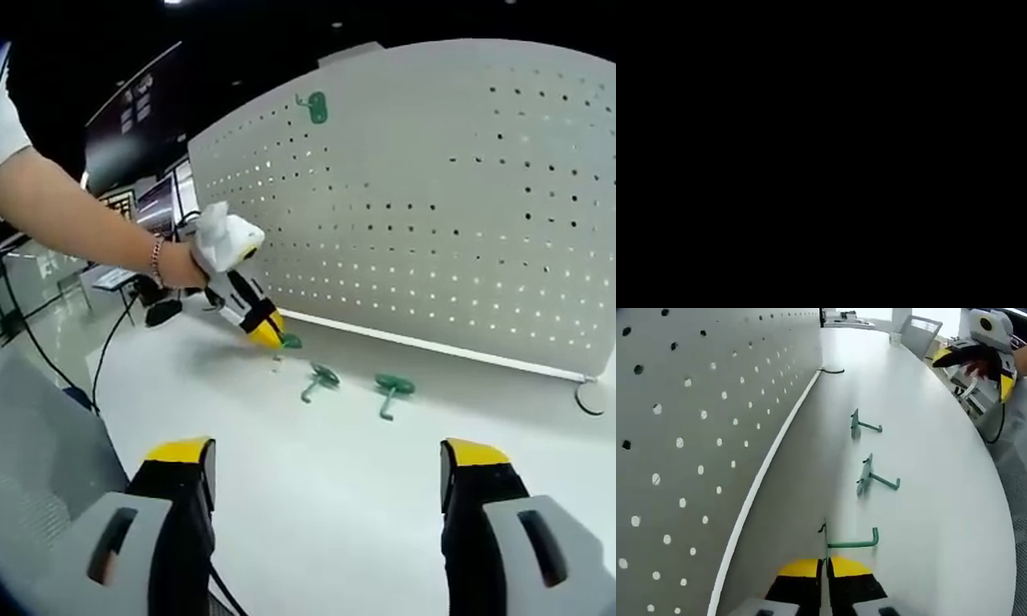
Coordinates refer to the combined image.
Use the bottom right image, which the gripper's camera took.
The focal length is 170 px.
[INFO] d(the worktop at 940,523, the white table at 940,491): 40 mm
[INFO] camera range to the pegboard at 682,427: 74 mm
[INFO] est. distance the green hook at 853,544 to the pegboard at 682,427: 153 mm
